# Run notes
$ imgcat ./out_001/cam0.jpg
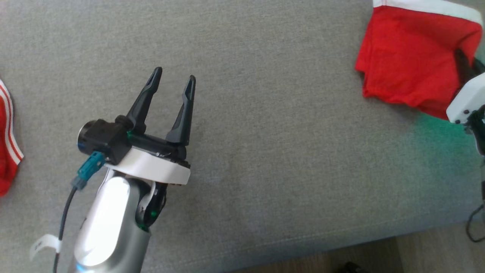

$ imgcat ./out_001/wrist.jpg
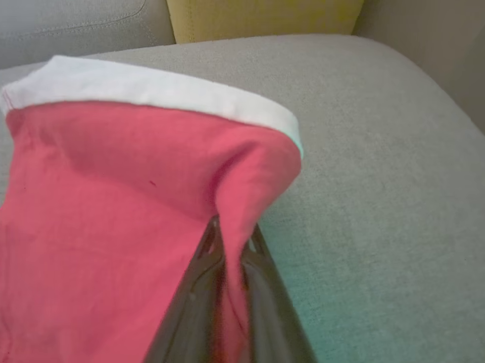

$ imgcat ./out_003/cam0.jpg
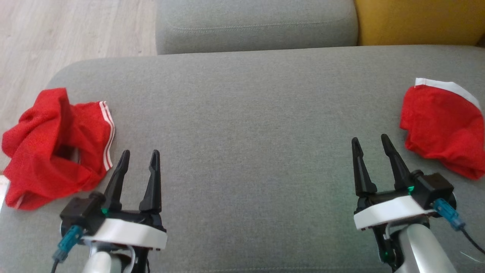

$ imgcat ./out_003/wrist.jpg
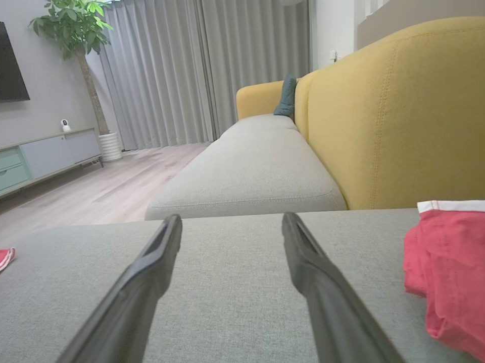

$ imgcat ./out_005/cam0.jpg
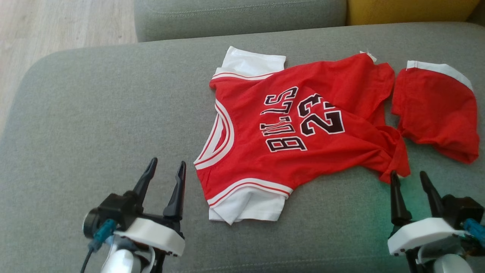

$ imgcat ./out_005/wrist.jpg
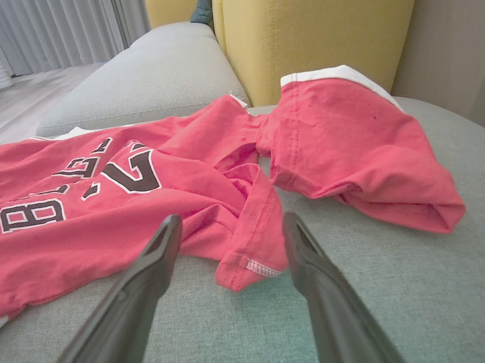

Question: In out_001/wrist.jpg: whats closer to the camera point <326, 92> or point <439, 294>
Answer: Point <439, 294>

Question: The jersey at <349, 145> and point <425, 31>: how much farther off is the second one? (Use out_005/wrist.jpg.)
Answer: ~11.1 inches

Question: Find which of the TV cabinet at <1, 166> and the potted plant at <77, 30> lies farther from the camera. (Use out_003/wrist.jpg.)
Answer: The potted plant

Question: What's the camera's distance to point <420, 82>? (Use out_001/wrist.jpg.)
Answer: ~11.0 inches

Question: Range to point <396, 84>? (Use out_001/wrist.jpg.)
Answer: ~10.7 inches

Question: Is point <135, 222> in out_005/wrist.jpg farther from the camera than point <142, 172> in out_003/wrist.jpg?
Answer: Nope

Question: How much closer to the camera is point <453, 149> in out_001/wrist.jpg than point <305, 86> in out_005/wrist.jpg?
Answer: 1.9 inches

